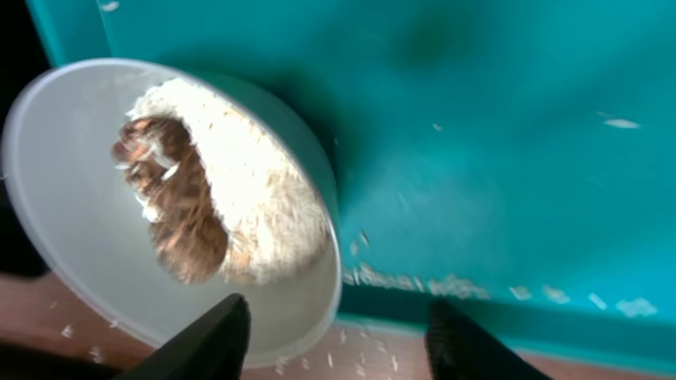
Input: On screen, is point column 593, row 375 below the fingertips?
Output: Yes.
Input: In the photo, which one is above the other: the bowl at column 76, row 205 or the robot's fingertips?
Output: The bowl at column 76, row 205.
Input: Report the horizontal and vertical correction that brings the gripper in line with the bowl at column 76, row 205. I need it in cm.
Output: Left by 10.3 centimetres and up by 0.8 centimetres.
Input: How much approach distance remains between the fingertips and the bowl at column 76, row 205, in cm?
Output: Approximately 4.7 centimetres.
